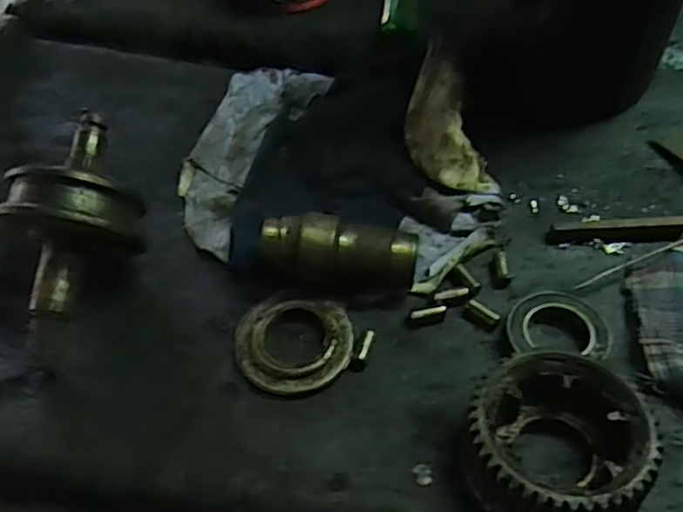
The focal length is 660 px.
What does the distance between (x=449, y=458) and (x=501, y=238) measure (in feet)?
0.371

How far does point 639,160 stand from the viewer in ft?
1.109

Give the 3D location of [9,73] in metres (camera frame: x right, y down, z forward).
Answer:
(-0.200, -0.110, 0.395)

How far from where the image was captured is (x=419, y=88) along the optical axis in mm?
330

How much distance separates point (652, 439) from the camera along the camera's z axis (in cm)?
21.6

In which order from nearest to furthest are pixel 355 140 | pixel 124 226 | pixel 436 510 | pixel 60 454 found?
pixel 436 510, pixel 60 454, pixel 124 226, pixel 355 140

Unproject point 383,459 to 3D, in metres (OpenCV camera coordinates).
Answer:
(0.016, 0.077, 0.251)

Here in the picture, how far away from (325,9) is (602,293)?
257 millimetres

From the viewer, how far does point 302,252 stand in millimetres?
282

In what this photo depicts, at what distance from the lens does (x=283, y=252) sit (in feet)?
0.929

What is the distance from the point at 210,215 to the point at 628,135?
0.731ft

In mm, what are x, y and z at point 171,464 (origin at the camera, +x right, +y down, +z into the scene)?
(-65, 80, 252)

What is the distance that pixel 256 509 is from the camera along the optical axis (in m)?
0.241

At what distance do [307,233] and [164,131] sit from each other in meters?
0.137

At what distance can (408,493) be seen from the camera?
0.242m

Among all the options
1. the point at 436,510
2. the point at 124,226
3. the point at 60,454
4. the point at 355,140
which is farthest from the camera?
the point at 355,140

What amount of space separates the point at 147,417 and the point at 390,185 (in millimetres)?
156

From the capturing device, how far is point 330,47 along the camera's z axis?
41.7 cm

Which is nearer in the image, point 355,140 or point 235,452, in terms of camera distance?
point 235,452

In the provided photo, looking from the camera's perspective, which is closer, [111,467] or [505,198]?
[111,467]

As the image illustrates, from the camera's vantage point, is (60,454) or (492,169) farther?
(492,169)

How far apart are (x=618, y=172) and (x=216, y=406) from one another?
22.8cm

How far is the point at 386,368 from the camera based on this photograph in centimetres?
27.7
